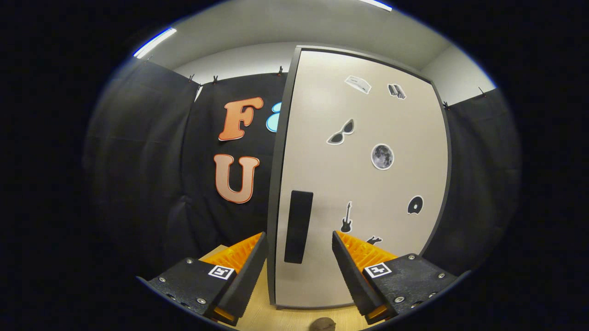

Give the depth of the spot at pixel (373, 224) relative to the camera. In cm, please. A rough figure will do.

23 cm

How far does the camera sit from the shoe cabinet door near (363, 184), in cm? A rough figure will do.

23 cm

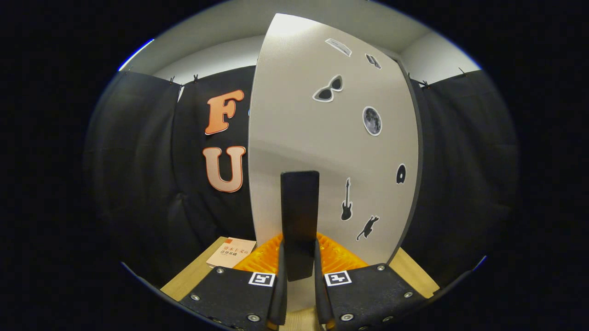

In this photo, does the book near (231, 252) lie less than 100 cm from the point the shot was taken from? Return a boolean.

True

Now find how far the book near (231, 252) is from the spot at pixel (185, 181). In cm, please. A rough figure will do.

62 cm

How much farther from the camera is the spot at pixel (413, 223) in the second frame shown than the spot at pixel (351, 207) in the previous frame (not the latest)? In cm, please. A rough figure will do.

55 cm

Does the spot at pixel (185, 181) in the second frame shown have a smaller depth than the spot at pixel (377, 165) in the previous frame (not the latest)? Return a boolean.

False

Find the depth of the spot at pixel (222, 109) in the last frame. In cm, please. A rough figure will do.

78 cm

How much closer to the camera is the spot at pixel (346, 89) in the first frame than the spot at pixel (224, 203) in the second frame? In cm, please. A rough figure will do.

60 cm

